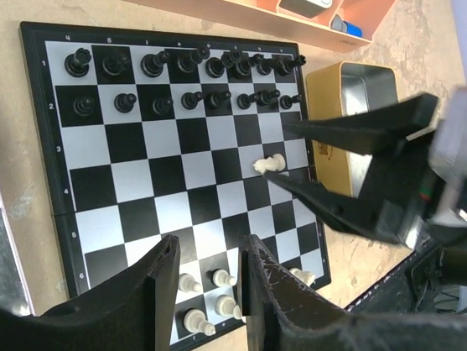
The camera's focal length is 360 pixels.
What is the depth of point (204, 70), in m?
0.34
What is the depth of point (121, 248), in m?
0.29
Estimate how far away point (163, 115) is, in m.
0.31
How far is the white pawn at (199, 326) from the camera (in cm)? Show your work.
True size: about 2.7 cm
Edge pixels: (186, 313), (209, 335)
Size in pixels = sqrt((209 - 186)^2 + (335 - 313)^2) = 32 px
Distance = focal length * true size / size in pixels = 360 * 2.7 / 32 = 30.4 cm
